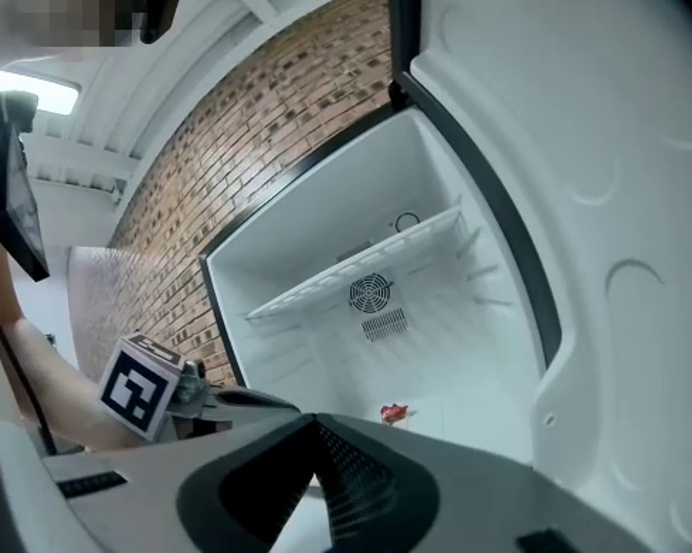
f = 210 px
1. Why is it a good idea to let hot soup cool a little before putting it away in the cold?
Very hot soup can warm up the other food stored around it.
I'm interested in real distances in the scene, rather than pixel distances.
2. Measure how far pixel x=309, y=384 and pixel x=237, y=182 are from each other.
76.9 cm
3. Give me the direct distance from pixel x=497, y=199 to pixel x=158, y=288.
138.7 cm
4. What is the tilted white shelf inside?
the open fridge
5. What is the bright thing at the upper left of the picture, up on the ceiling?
It is a ceiling light that is switched on.
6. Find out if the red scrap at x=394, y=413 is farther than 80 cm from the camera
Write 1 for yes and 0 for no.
0
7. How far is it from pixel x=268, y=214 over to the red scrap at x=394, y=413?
39.9 cm
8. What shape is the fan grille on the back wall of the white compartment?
round
